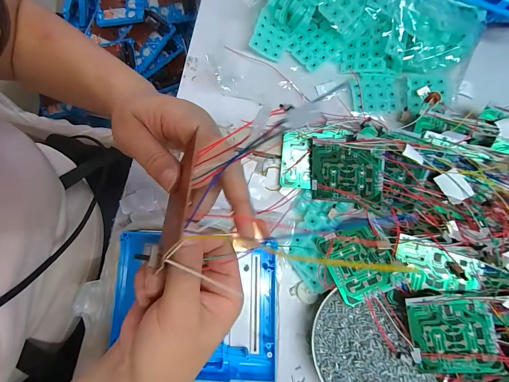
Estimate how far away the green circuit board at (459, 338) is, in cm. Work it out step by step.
Edges: (410, 335), (496, 335)
Physical size ≈ 8.2 cm
Size in the image = 496 - 410 = 86 px
Focal length ≈ 280 px
Depth = focal length · physical size / size in the image = 280 · 8.2 / 86 = 26.7 cm
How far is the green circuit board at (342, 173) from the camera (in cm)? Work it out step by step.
Edges: (310, 173), (383, 173)
Physical size ≈ 8.2 cm
Size in the image = 383 - 310 = 73 px
Depth = focal length · physical size / size in the image = 280 · 8.2 / 73 = 31.5 cm
